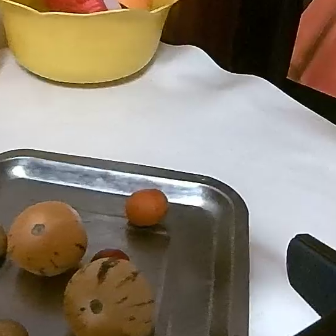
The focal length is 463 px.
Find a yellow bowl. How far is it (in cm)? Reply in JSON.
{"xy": [84, 48], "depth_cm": 43.9}
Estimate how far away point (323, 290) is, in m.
0.105
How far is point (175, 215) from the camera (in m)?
0.338
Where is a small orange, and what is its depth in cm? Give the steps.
Location: (147, 206)
Endpoints: (125, 208), (168, 208)
Span in pixels = 168 - 125 = 43 px
Physical span ≈ 3.0 cm
Depth = focal length · physical span / span in pixels = 463 · 3.0 / 43 = 32.3 cm
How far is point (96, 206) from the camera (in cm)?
34.2
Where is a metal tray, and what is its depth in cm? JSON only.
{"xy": [108, 166], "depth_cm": 36.2}
